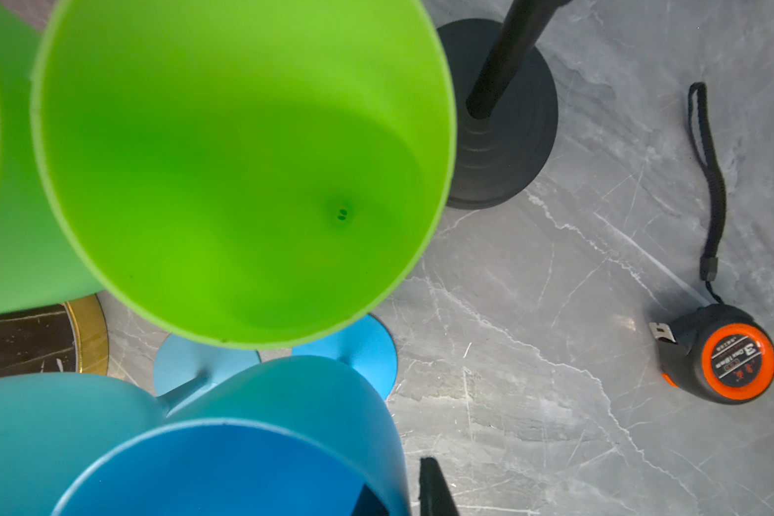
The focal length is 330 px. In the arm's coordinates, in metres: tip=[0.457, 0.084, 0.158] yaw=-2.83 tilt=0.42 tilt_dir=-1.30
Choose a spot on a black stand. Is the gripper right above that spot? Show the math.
Black stand: pixel (502, 172)
Where the gripper would land: (400, 474)
Offset right in the image ≈ 0.070 m
Offset up in the image ≈ 0.113 m
Image right, in the arm's axes = (cos(yaw), sin(yaw)) = (cos(-2.83), sin(-2.83)) = (-0.952, -0.307)
Image up, in the arm's axes = (-sin(yaw), cos(yaw)) = (0.307, -0.952)
Move = offset right × image right + offset up × image up = 0.070 × (-0.952, -0.307) + 0.113 × (0.307, -0.952) = (-0.032, -0.129) m
New position = tip + move = (0.457, 0.084) + (-0.032, -0.129) = (0.425, -0.045) m
Length of the move = √((-0.032)² + (-0.129)²) = 0.133 m
Lined up (within 0.02 m)? 0.133 ≥ 0.02, so no
